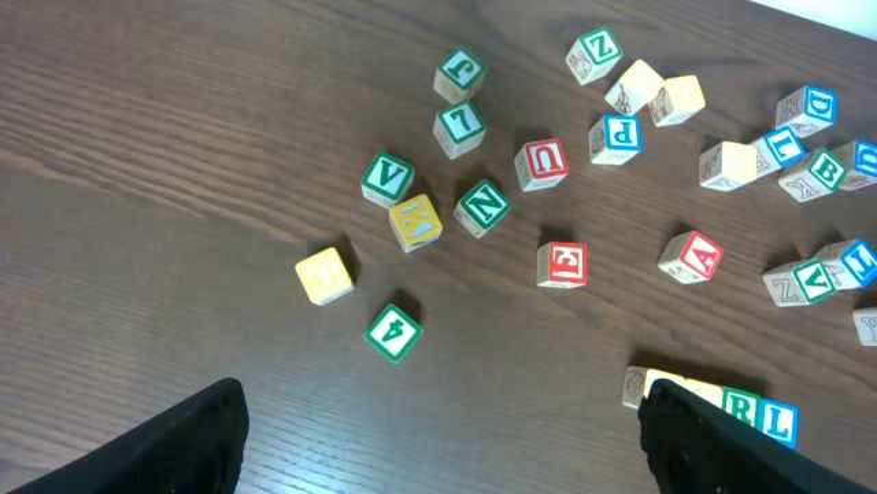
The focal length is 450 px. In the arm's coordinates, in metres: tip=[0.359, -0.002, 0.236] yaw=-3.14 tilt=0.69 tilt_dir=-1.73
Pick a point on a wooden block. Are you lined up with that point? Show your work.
Wooden block: pixel (461, 73)
Going straight down, the gripper lands at: (396, 364)
Gap right in the image ≈ 0.041 m
Gap up in the image ≈ 0.222 m
Image right, in the arm's axes = (cos(yaw), sin(yaw)) = (cos(-3.14), sin(-3.14)) = (-1.000, -0.002)
Image up, in the arm's axes = (-sin(yaw), cos(yaw)) = (0.002, -1.000)
Move = gap right × image right + gap up × image up = 0.041 × (-1.000, -0.002) + 0.222 × (0.002, -1.000) = (-0.041, -0.222) m
Goal = tip + move = (0.359, -0.002) + (-0.041, -0.222) = (0.318, -0.224) m
Length of the move = √((-0.041)² + (-0.222)²) = 0.226 m
Lined up (within 0.02 m)? 0.226 ≥ 0.02, so no
